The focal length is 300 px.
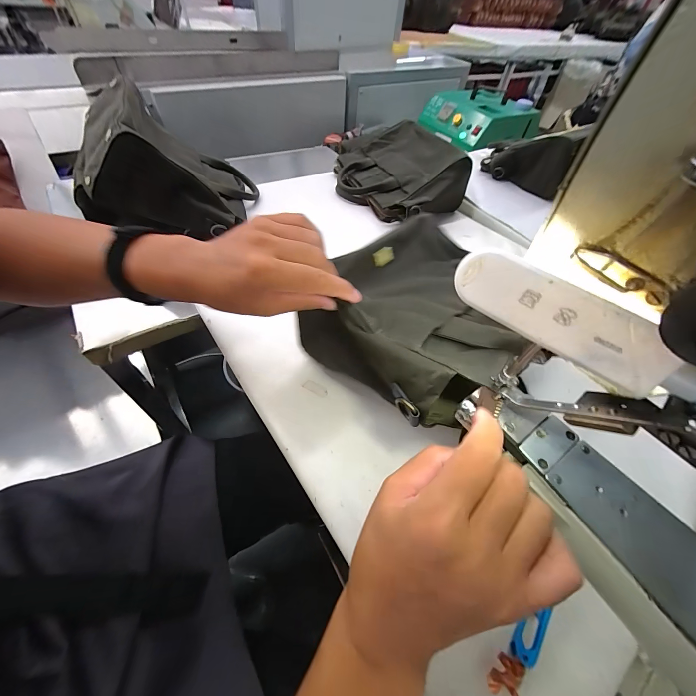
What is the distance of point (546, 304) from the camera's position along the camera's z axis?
0.108 metres

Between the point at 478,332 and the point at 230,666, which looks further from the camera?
the point at 230,666

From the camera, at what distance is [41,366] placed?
2.299 ft

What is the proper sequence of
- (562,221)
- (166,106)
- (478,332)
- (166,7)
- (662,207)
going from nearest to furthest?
1. (662,207)
2. (562,221)
3. (478,332)
4. (166,106)
5. (166,7)

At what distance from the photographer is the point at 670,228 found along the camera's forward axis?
8.9 centimetres

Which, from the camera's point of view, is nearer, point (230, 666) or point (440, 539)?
point (440, 539)

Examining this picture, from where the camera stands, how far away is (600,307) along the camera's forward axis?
0.101 metres

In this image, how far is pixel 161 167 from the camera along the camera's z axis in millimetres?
421

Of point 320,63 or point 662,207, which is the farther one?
point 320,63

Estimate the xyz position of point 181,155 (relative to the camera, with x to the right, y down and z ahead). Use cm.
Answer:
(-29.2, -33.7, 52.3)

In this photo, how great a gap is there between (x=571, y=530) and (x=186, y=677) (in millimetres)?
412

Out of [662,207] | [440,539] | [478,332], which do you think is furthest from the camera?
[478,332]

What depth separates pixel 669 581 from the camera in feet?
0.521

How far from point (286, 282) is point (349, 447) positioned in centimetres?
19.0

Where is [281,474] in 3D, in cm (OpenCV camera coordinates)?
(-10.0, 19.2, 45.2)

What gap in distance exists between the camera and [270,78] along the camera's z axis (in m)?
0.984

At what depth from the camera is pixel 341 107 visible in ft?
3.537

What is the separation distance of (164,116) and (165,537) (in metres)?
1.162

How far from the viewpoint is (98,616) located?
295 mm

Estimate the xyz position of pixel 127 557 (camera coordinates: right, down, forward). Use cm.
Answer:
(-24.0, 22.8, 32.6)

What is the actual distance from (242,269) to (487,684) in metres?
0.362

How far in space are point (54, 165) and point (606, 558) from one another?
1185 millimetres
